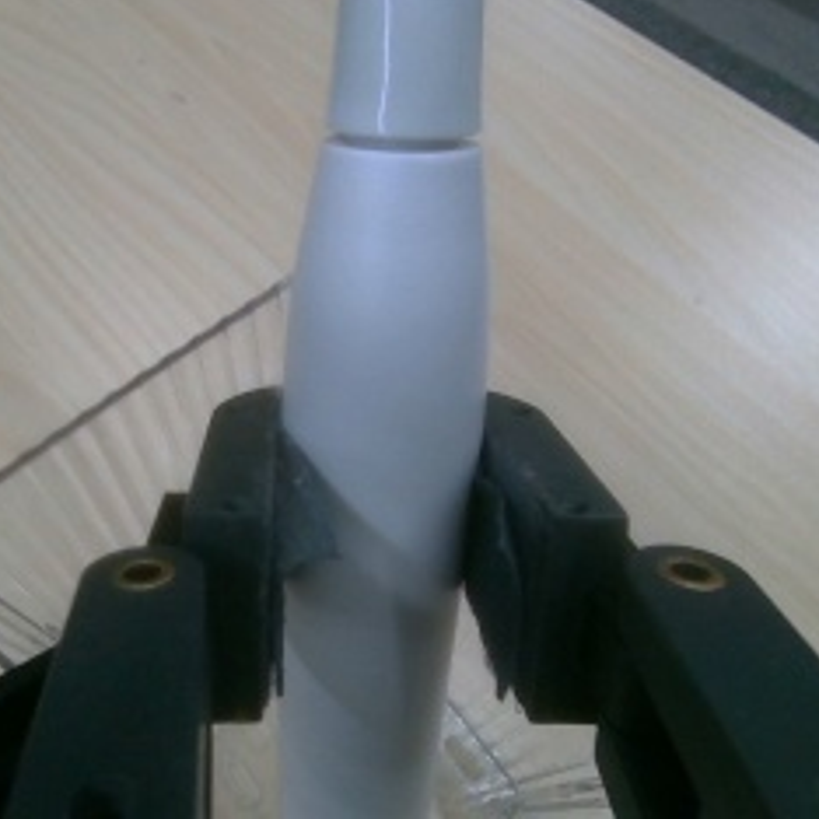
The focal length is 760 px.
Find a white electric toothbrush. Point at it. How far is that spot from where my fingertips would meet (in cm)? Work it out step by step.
Where the fingertips would meet: pixel (359, 443), depth ≈ 11.2 cm
White electric toothbrush: pixel (386, 337), depth ≈ 8.3 cm
Ahead = object depth − fingertip depth = 8.3 − 11.2 = -2.9 cm
Right of the fingertips ≈ 0.1 cm
Down from the fingertips ≈ -1.3 cm
Distance = √(ahead² + right² + down²) = √((-2.9)² + 0.1² + (-1.3)²) = 3.2 cm
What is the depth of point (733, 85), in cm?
122.2
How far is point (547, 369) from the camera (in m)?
0.27
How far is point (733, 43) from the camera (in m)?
1.27
